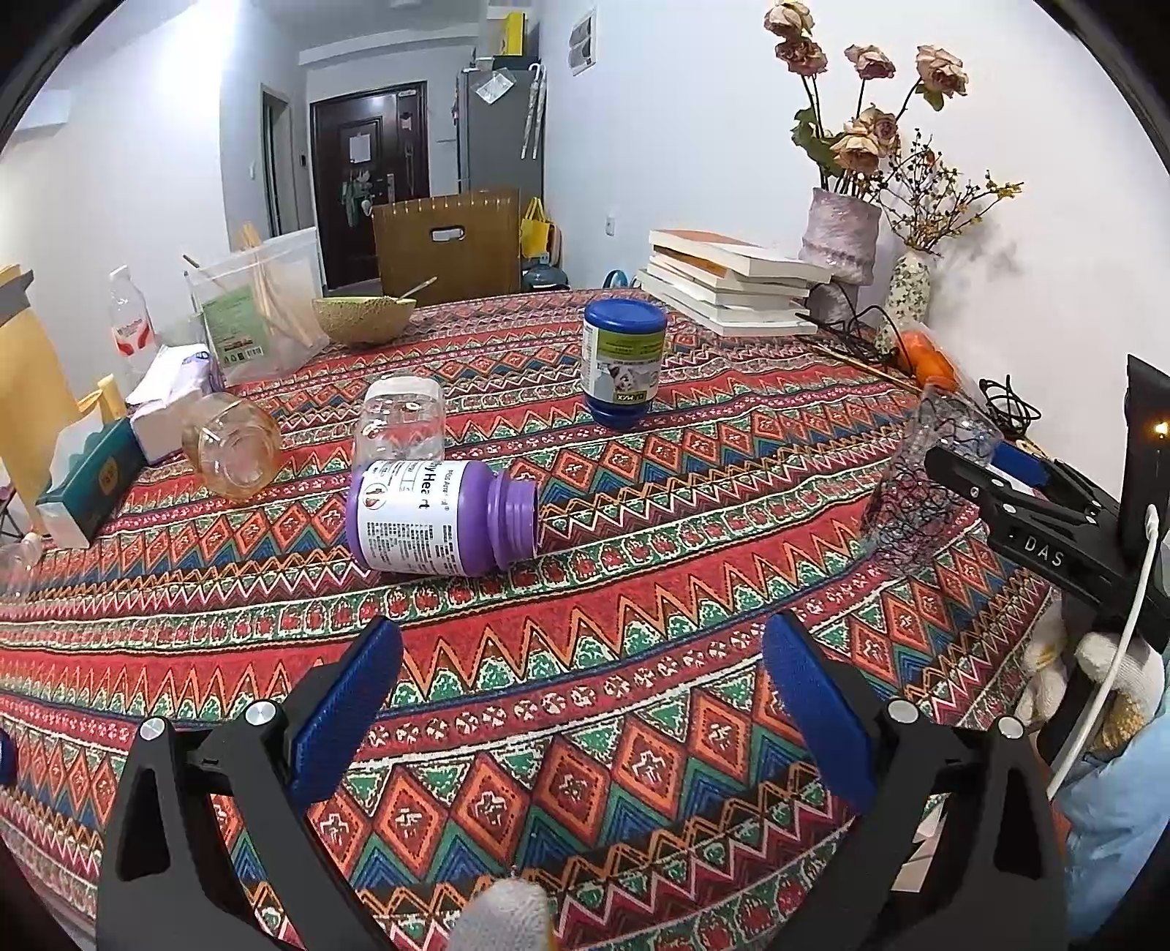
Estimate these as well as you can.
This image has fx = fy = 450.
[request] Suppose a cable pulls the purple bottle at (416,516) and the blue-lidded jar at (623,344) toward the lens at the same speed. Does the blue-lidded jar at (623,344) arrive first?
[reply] no
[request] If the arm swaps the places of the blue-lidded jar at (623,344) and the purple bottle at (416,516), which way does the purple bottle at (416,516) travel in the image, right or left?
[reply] right
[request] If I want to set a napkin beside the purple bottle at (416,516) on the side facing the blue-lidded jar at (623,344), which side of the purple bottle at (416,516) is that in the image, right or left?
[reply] right
